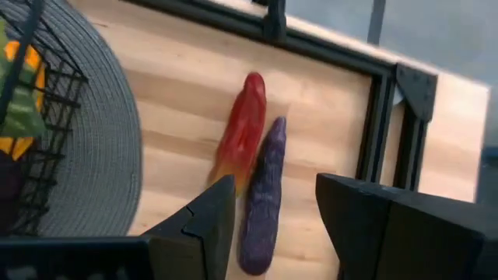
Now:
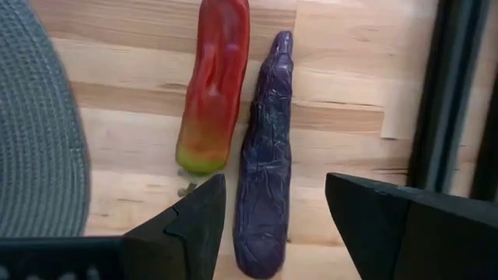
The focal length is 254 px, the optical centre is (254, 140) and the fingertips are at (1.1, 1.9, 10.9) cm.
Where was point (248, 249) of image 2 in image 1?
[250, 251]
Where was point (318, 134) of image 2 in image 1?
[297, 181]
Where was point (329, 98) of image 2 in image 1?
[305, 159]
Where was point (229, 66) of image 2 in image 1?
[251, 134]
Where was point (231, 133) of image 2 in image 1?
[247, 175]
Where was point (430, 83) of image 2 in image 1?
[362, 155]
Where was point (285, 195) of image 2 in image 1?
[276, 218]
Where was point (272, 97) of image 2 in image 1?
[273, 155]
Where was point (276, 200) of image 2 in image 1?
[271, 219]
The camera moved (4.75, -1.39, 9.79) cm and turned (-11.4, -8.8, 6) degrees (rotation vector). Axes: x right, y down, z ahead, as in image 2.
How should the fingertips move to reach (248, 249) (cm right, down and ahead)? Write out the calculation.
In image 1: (250, 251)
Lens distortion: small
Corrected for the turn = (250, 251) rotated by (11.4, 8.8, -6) degrees = (297, 194)
Shift in y = 194 - 249 = -55 px
Pixels from centre = 194 - 140 = 54 px
Depth = (focal length * move down - pixels from centre * move ahead) / shift = (254 * (-1.39) - 54 * 9.79) / (-55) = (-353.06 - 528.66) / (-55) = -881.72 / (-55) = 16.0 cm
Right of the camera = (x - centre x) * depth / focal length = (248 - 254) * 16.0 / 254 = -0.4 cm
Down from the camera = (y - centre y) * depth / focal length = (249 - 140) * 16.0 / 254 = 6.9 cm
From the fingertips = (right, down, depth) - fingertips = (-0.4, 6.9, 16.0) - (1.1, 1.9, 10.9) = (-1.5, 5.0, 5.1) cm
Would the fingertips close on that exact spot? no
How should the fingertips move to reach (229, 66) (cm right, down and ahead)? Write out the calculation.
In image 1: (251, 134)
Lens distortion: small
Corrected for the turn = (251, 134) rotated by (11.4, 8.8, -6) degrees = (287, 80)
Shift in x = 287 - 229 = 58 px
Pixels from centre = 287 - 254 = 33 px
Depth = (focal length * move right - pixels from centre * move ahead) / shift = (254 * 4.75 - 33 * 9.79) / 58 = (1206.5 - 323.07) / 58 = 883.43 / 58 = 15.2 cm
Right of the camera = (x - centre x) * depth / focal length = (229 - 254) * 15.2 / 254 = -1.5 cm
Down from the camera = (y - centre y) * depth / focal length = (66 - 140) * 15.2 / 254 = -4.4 cm
From the fingertips = (right, down, depth) - fingertips = (-1.5, -4.4, 15.2) - (1.1, 1.9, 10.9) = (-2.6, -6.3, 4.3) cm
Would the fingertips close on that exact spot? no
